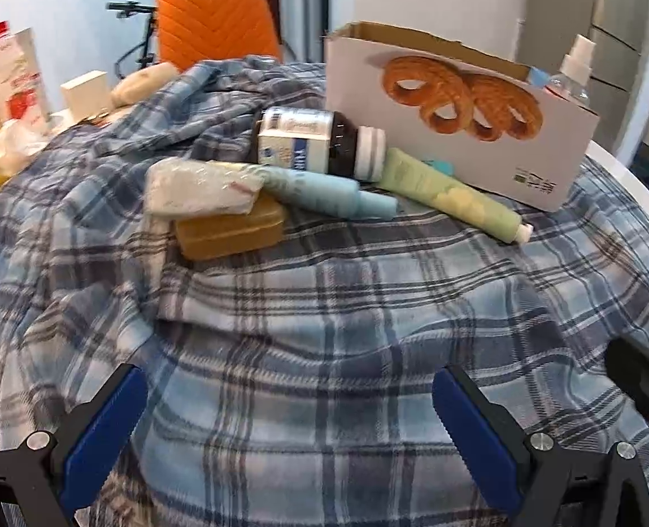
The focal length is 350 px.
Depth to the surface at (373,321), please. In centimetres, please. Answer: 16.8 cm
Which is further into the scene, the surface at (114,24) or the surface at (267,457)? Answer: The surface at (114,24)
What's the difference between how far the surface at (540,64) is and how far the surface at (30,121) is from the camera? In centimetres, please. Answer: 98.6 cm
